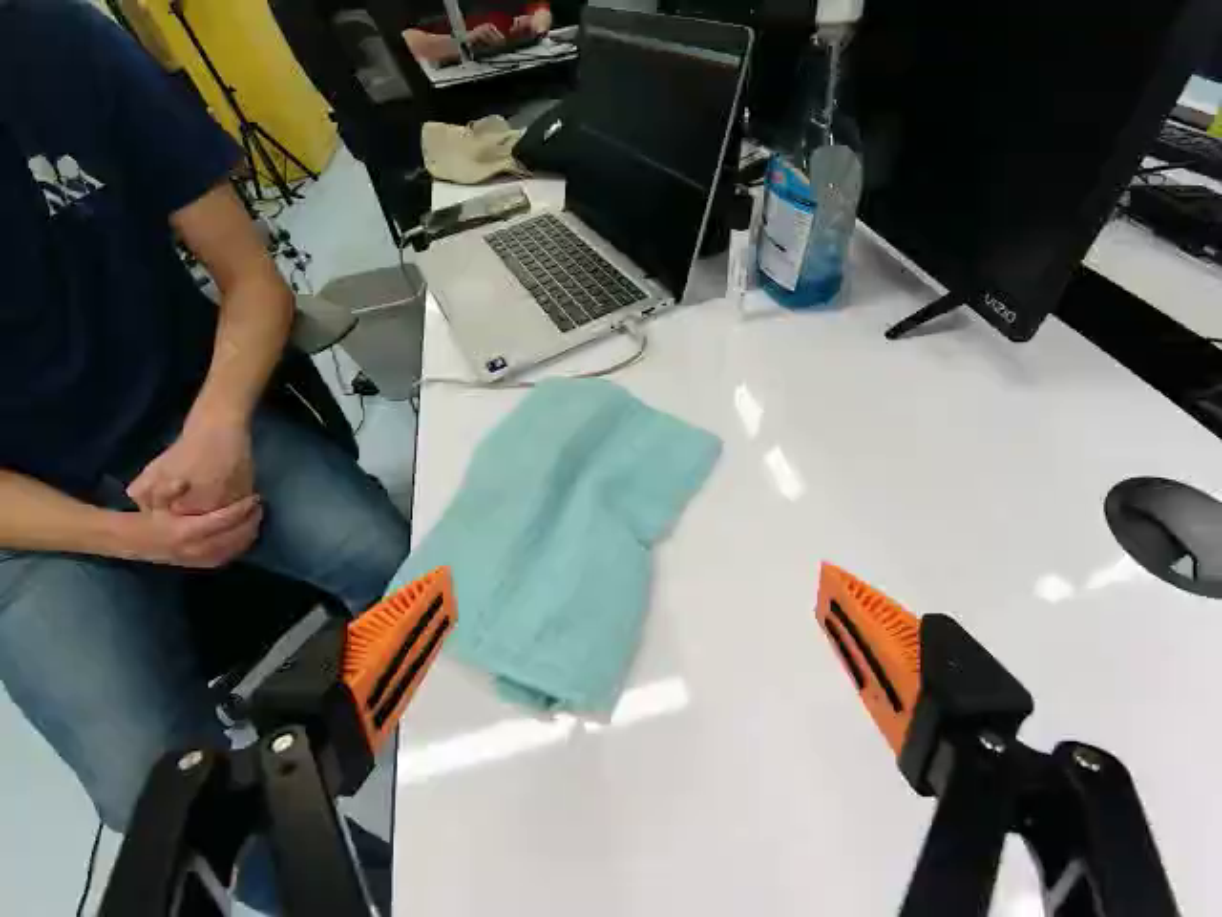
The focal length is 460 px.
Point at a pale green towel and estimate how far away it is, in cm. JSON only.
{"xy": [573, 522], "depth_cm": 32.2}
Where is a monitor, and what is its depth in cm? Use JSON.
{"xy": [1014, 155], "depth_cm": 30.7}
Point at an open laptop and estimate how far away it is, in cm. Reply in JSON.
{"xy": [554, 266], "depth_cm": 54.9}
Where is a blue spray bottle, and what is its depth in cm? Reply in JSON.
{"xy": [812, 222], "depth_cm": 39.9}
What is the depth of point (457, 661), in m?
0.28
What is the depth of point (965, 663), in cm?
11.0
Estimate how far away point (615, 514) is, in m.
0.33
